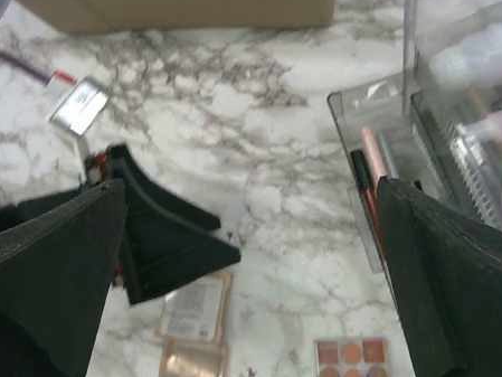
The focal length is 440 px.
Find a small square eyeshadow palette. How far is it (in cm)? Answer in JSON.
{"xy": [351, 365], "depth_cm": 40.0}
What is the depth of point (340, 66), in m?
0.518
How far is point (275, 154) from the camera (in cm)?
49.9
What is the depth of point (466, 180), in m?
0.287
